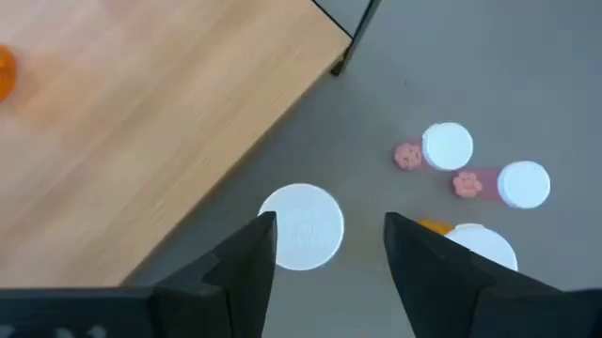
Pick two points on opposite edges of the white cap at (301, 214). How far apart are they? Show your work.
Physical size ≈ 4.6 cm
Opposite edges: (291, 184), (319, 266)
Size in the image = √((319 − 291)² + (266 − 184)²) = 87 px
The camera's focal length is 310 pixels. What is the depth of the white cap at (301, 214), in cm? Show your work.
Depth = focal length × physical size ÷ size in the image = 310 × 4.6 ÷ 87 = 16.4 cm
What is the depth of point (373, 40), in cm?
23.9
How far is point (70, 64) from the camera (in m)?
0.176
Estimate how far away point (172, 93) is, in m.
0.177
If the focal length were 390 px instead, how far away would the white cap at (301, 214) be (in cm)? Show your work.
Depth = focal length × physical size ÷ size in the image = 390 × 4.6 ÷ 87 = 20.6 cm
